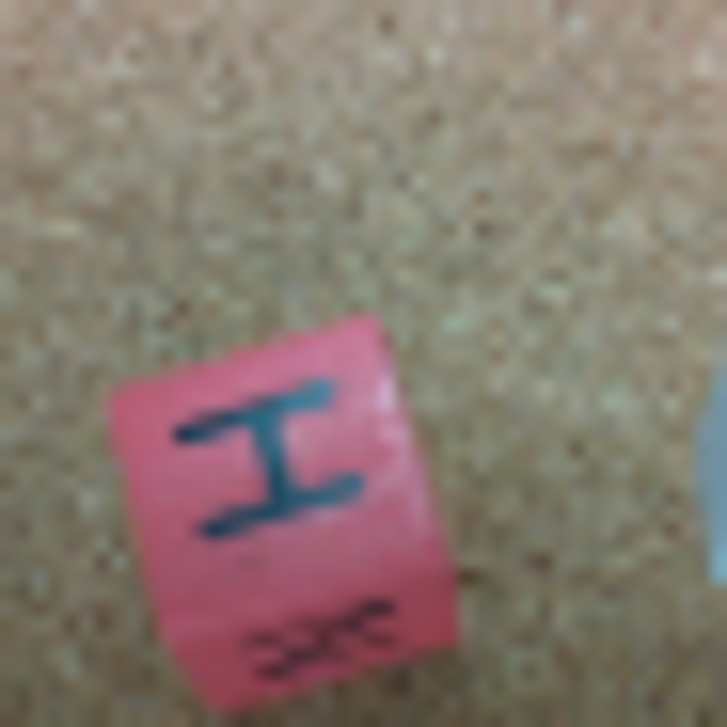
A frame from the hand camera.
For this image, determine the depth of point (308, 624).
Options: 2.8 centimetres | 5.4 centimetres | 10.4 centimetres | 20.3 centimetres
20.3 centimetres
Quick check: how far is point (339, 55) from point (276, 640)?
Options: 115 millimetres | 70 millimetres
115 millimetres
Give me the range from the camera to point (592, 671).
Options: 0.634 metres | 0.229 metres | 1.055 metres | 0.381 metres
0.229 metres
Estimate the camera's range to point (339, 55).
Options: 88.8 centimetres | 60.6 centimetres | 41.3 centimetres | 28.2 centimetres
28.2 centimetres
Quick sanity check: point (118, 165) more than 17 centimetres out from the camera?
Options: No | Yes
Yes
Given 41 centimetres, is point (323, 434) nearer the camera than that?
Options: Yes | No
Yes
